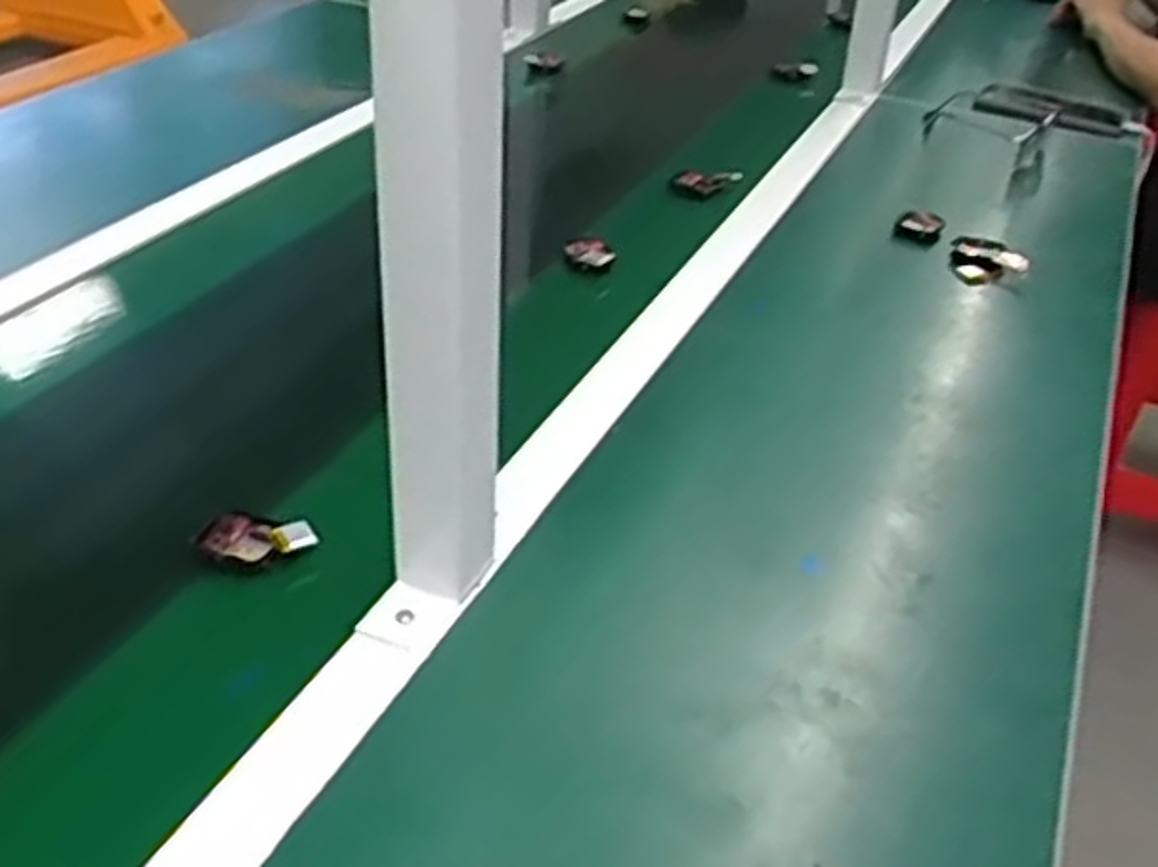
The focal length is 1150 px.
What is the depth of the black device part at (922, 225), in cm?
100.8
